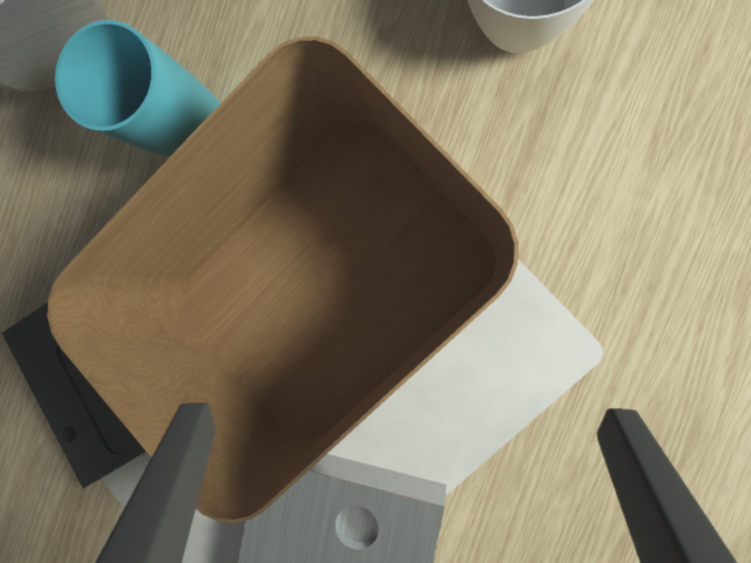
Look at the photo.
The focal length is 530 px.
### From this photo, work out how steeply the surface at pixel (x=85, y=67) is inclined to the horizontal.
90°

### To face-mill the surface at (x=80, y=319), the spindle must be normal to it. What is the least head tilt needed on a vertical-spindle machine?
90°

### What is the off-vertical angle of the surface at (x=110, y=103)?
1°

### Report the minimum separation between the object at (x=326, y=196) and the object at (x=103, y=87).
1.8 inches

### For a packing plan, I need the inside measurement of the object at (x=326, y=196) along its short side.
5.4 inches

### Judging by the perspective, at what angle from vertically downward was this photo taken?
9°

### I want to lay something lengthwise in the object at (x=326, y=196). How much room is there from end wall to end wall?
7.1 inches

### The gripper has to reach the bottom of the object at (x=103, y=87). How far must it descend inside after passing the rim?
3.3 inches

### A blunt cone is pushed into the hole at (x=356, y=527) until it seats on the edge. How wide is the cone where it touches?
1.0 inches

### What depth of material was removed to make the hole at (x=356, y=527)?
0.3 inches

